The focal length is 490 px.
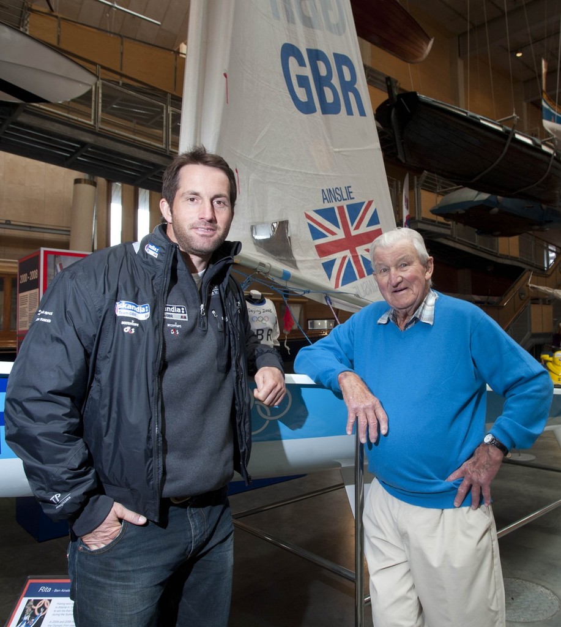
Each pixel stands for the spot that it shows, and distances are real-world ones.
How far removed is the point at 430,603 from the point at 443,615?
1.3 inches

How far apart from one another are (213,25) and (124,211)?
743 cm

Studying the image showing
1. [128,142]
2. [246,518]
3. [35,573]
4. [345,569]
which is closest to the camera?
[345,569]

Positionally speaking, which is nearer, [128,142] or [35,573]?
[35,573]

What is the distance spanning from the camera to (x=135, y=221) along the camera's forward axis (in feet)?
31.1

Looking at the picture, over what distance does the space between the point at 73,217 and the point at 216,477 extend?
8.43 meters

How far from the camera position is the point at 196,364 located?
3.34ft

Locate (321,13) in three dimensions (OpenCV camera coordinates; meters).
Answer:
(0.26, -1.87, 3.07)

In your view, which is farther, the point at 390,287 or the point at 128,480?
the point at 390,287

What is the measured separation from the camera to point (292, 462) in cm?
165

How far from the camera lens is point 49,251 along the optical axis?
3.38 m

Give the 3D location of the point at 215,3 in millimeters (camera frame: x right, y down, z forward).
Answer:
(-316, -1505, 2398)

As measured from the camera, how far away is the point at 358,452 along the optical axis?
1.49m

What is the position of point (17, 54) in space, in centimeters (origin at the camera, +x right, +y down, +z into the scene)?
(-176, -173, 330)

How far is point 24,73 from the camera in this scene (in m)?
3.45

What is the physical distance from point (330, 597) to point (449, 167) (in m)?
5.88

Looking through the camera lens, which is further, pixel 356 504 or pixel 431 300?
pixel 356 504

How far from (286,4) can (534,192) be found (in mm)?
6332

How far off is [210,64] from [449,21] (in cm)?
1328

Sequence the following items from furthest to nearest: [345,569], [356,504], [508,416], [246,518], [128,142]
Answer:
[128,142], [246,518], [345,569], [356,504], [508,416]

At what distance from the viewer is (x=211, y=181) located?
1097mm

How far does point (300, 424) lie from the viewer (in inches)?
63.5

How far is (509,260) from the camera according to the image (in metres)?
13.4
